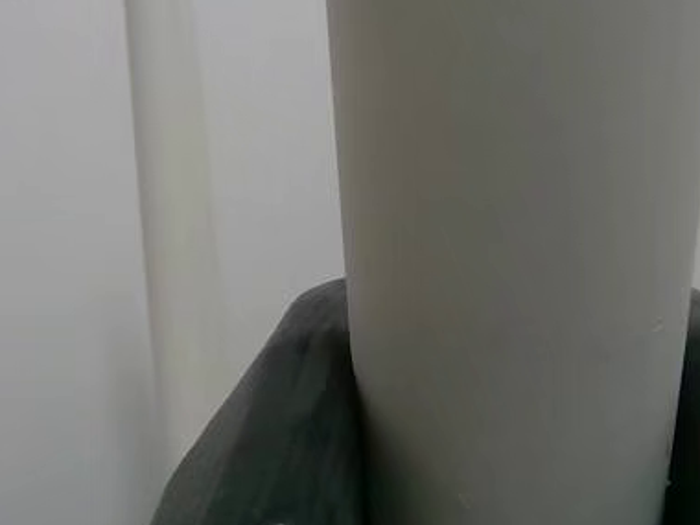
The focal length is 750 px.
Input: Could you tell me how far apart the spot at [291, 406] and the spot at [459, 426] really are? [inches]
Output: 0.6
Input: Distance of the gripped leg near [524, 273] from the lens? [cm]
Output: 5.9
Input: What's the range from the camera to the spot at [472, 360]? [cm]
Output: 6.2
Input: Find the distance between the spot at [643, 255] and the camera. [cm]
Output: 5.9
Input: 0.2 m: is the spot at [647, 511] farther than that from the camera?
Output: No.
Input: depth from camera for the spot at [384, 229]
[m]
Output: 0.063
